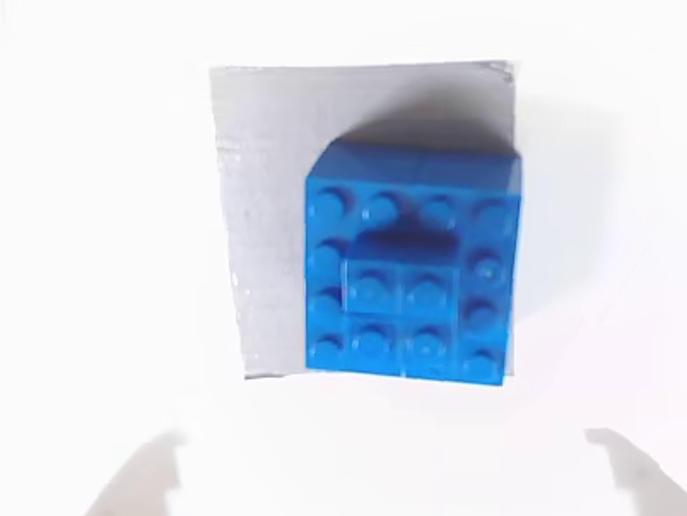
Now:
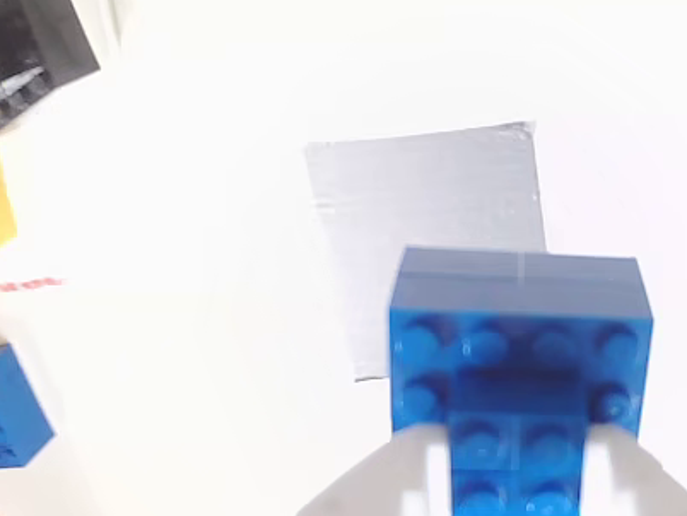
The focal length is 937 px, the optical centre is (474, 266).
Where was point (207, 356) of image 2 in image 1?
[70, 336]
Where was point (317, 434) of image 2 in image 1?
[199, 440]
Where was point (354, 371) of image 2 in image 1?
[245, 366]
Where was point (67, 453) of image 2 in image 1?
out of view
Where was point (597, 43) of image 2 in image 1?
out of view
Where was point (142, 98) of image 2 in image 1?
[18, 4]
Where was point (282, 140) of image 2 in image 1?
[187, 66]
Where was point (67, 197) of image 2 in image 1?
out of view
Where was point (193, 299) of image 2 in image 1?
[57, 265]
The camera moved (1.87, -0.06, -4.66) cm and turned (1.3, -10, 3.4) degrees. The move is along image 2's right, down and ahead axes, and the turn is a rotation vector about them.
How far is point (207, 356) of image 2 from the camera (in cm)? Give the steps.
Same point in image 1: (70, 336)
Lens distortion: too large to triangulate
Depth by eye ≈ 23.7 cm
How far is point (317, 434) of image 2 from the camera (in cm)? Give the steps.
Same point in image 1: (199, 440)
Lens distortion: too large to triangulate
Depth by eye ≈ 23.9 cm
